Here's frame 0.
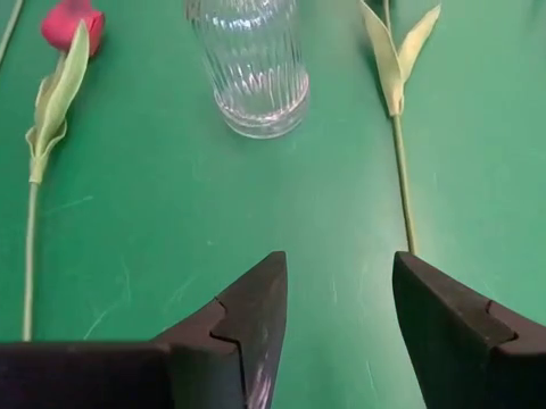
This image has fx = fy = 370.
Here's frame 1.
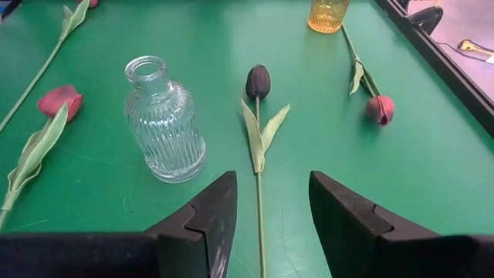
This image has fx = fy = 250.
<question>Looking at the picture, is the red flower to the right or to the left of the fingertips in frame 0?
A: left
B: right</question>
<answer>A</answer>
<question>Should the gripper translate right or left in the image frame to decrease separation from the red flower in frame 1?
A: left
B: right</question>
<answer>A</answer>
